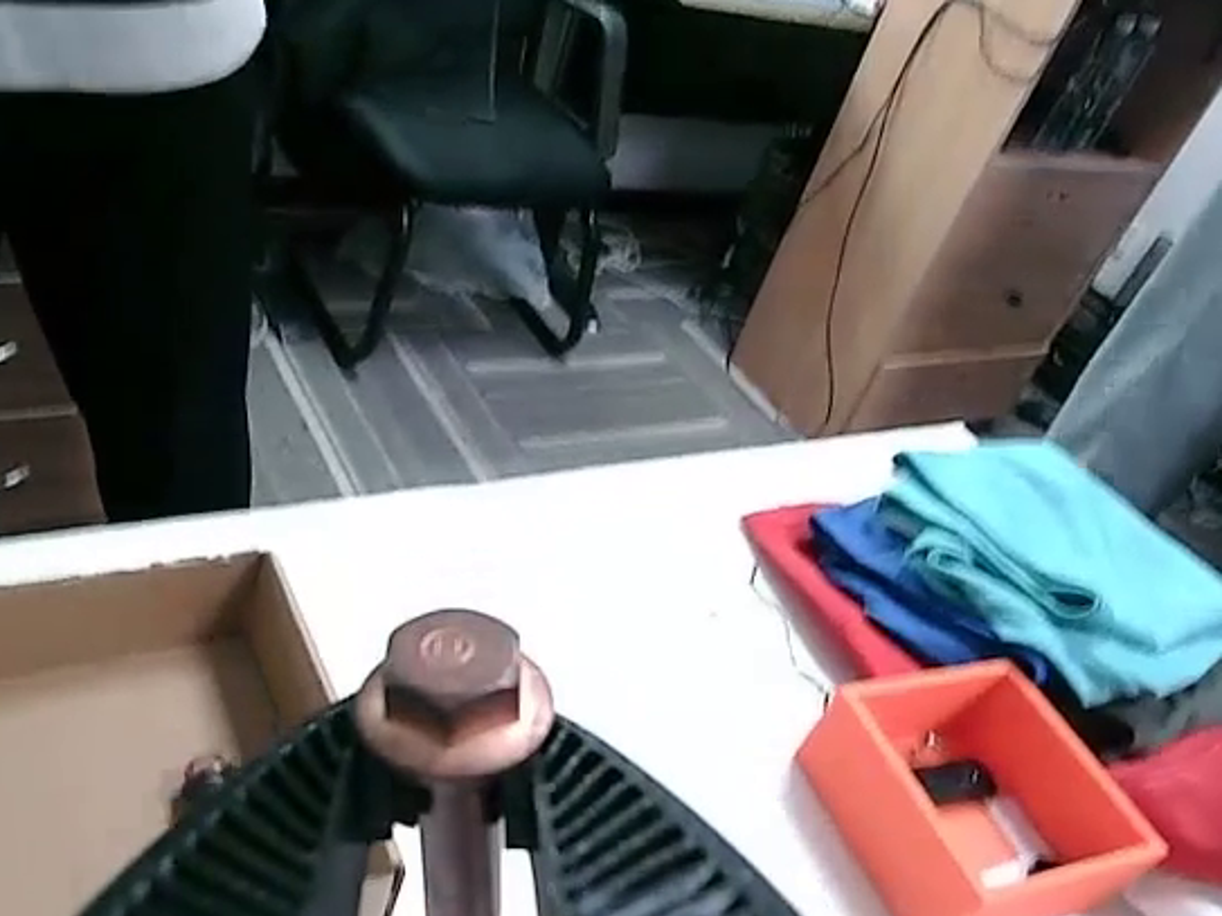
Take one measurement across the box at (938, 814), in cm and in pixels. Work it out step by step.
Actual size ≈ 11.2 cm
Edge pixels: (860, 861), (1073, 734)
Apparent size = √((1073 − 860)² + (861 − 734)²) = 248 px
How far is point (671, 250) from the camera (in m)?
2.27
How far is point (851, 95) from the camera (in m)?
1.66
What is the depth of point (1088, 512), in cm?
56.3
